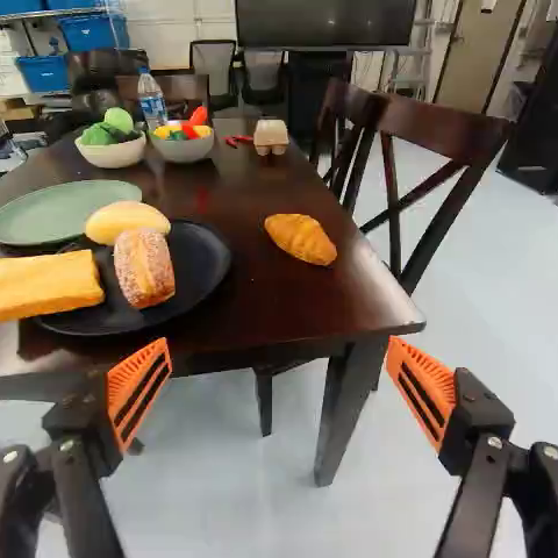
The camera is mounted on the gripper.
check: width of the golden-brown croissant at (299,235) < 10 cm? Yes or no? Yes
Who's farther from the camera here, the green oval plate at (49,215) or the golden-brown croissant at (299,235)? The green oval plate
Could you check which is nearer to the camera, the bottle or the black plate at (201,256)? The black plate
